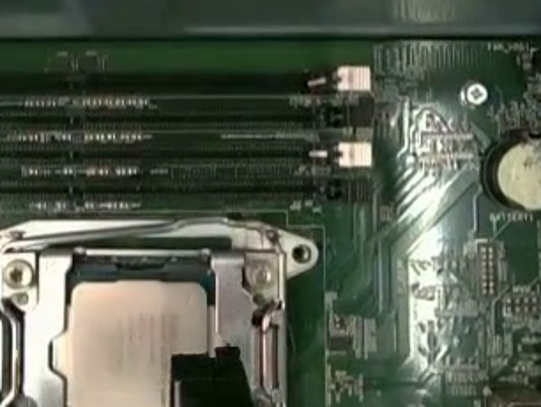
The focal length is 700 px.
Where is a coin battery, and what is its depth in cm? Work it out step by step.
Pixel: (525, 176)
Edges: (511, 208), (538, 137)
Size in pixels = sqrt((538 - 511)^2 + (208 - 137)^2) = 76 px
True size ≈ 2.2 cm
Distance from the camera = focal length * true size / size in pixels = 700 * 2.2 / 76 = 20.3 cm
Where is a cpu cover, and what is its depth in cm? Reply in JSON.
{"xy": [137, 253], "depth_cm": 19.9}
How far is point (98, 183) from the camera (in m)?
0.205
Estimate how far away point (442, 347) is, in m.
0.204
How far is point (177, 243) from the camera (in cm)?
20.3
